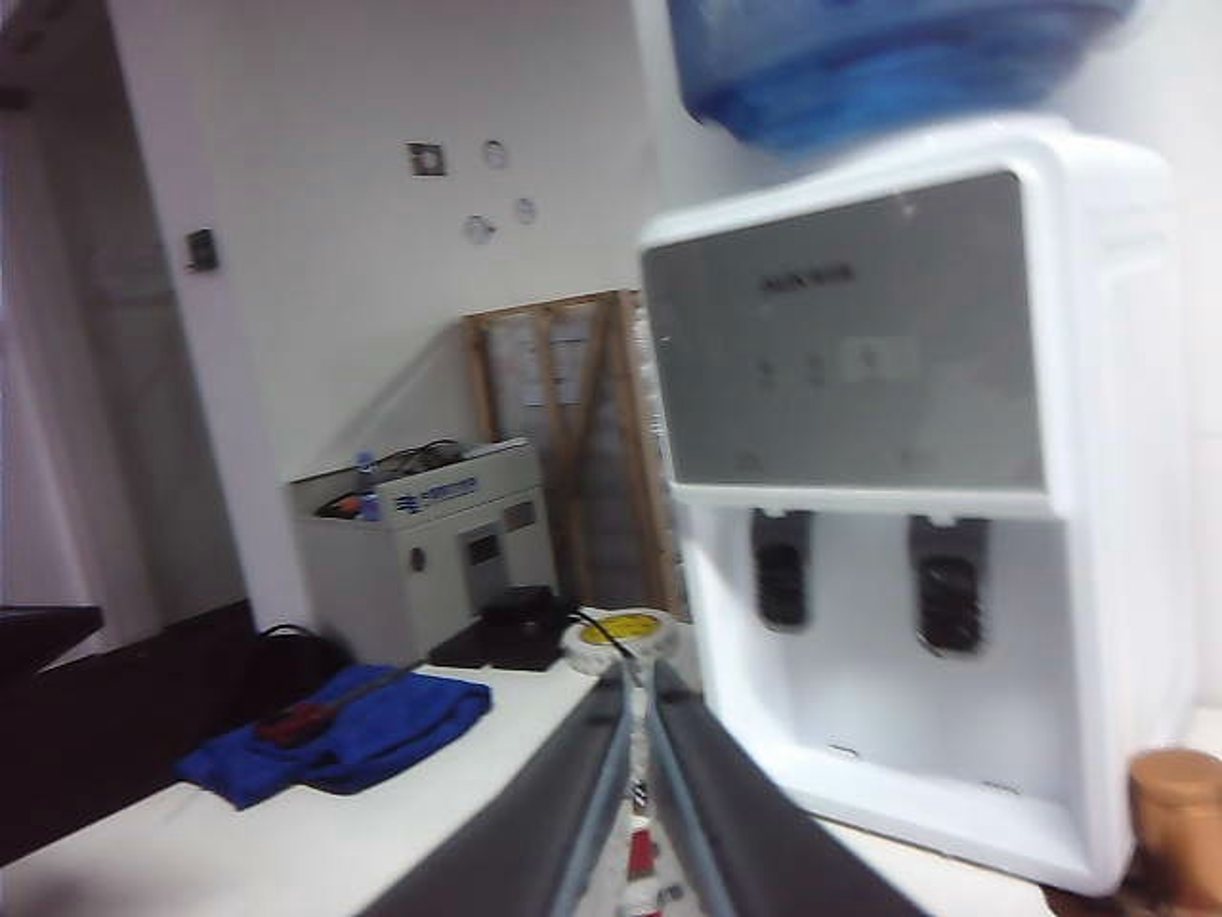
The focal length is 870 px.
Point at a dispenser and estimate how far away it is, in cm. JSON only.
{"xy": [919, 348], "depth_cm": 45.5}
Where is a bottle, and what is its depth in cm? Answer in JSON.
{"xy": [367, 467], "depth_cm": 215.2}
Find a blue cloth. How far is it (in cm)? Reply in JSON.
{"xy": [392, 726], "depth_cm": 74.6}
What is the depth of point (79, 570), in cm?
354.6
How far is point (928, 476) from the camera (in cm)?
46.2
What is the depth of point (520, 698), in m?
0.839
